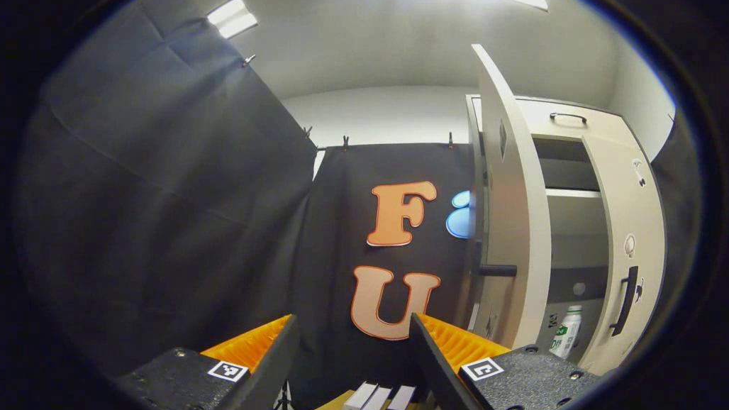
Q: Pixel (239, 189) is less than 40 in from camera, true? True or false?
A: true
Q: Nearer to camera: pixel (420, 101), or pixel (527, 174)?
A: pixel (527, 174)
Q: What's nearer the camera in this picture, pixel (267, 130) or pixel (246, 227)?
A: pixel (246, 227)
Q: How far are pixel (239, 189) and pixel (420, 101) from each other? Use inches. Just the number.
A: 54.6
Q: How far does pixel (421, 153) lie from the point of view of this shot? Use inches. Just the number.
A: 40.0
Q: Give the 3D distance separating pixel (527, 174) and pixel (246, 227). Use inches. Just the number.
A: 29.6
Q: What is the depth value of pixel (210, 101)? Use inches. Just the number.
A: 19.1
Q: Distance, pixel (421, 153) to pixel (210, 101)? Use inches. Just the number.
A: 35.3
